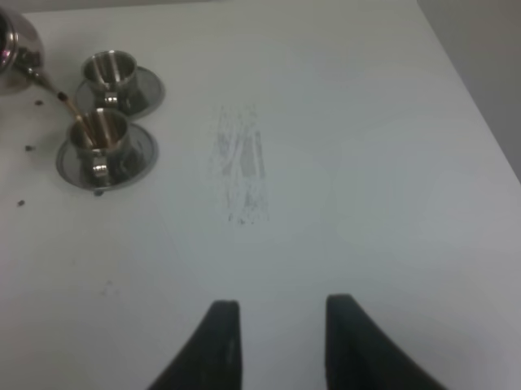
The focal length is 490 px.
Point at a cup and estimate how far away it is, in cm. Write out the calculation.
Position in the image: (109, 72)
Edges: (87, 82), (137, 79)
Apparent size = √((137 - 87)² + (82 - 79)²) = 50 px
True size ≈ 5.0 cm
Distance from the camera = focal length · true size / apparent size = 490 · 5.0 / 50 = 49.0 cm
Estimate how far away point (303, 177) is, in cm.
48.1
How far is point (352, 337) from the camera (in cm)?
9.5
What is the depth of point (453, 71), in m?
0.590
